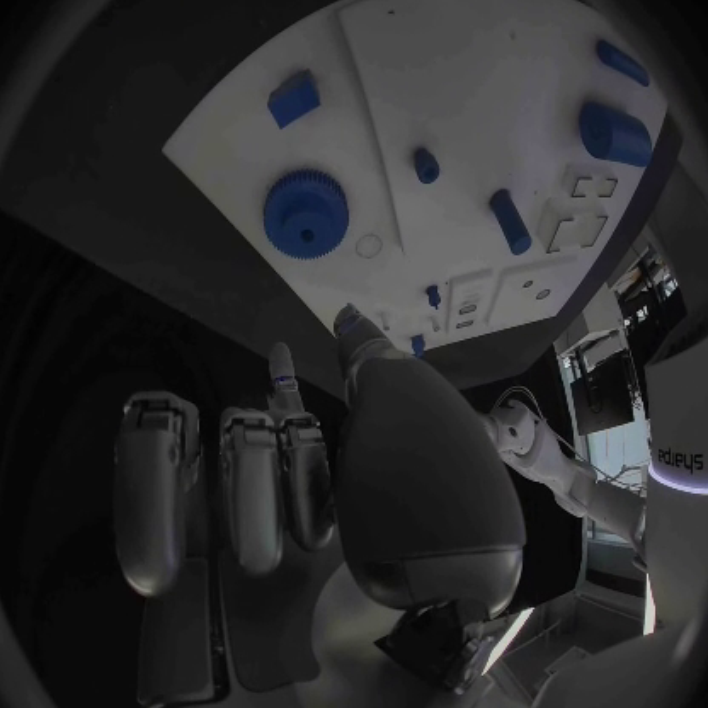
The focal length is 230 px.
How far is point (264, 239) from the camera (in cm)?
16.5
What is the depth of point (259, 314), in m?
0.26
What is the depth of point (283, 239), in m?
0.15
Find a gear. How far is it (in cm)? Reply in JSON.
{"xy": [307, 210], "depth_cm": 12.9}
